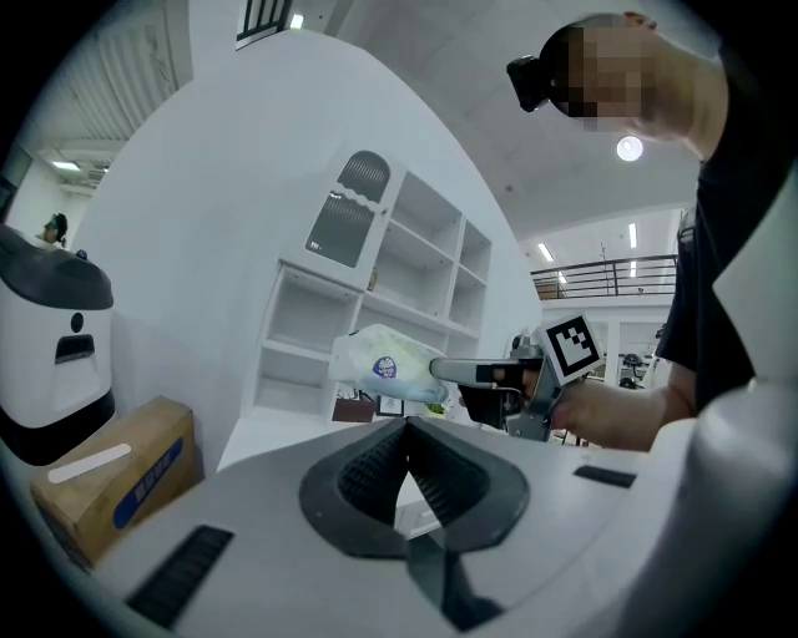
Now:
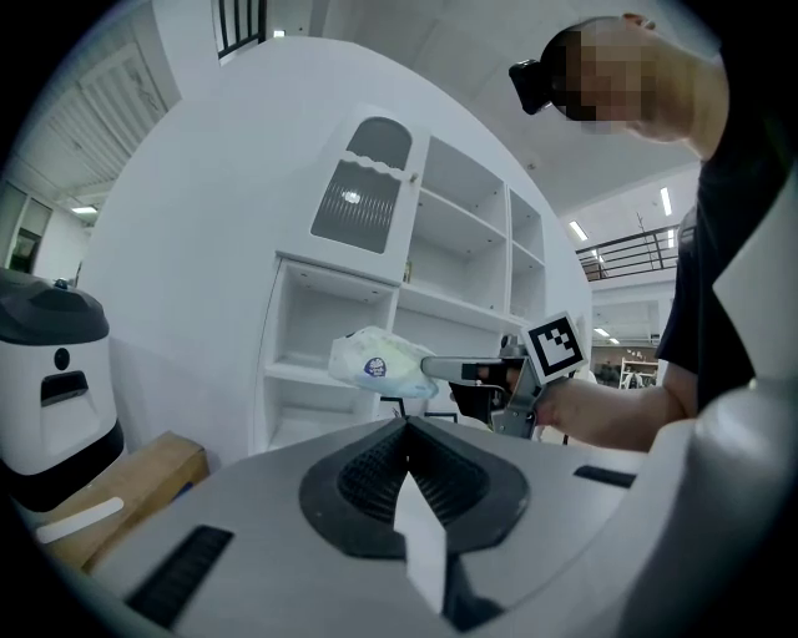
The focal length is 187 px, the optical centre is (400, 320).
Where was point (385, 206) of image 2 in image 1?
[361, 231]
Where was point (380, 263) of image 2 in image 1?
[352, 275]
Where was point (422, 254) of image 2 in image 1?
[388, 266]
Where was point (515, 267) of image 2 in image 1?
[459, 285]
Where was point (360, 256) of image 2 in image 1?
[338, 268]
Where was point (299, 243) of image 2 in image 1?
[296, 254]
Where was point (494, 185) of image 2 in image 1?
[454, 215]
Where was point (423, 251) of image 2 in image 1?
[389, 263]
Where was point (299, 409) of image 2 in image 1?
[277, 381]
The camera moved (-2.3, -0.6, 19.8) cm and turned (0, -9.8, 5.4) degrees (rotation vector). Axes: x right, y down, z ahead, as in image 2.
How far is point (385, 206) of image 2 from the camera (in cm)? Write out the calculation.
Match in image 1: (361, 231)
Lens distortion: too large to triangulate
Estimated depth ≈ 44.5 cm
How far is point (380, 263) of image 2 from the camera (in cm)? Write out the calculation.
Match in image 1: (352, 275)
Lens distortion: small
Corrected for the turn = (352, 275) rotated by (0, 9.8, -5.4) degrees = (381, 279)
Shift in y = 279 − 263 = 16 px
Pixels from centre = 279 − 320 = -41 px
Depth = (focal length × move down − pixels from centre × move ahead) ÷ shift = (187 × (-0.6) − (-41) × 19.8) ÷ 16 = (-112.2 − (-811.8)) ÷ 16 = 699.6 ÷ 16 = 43.7 cm
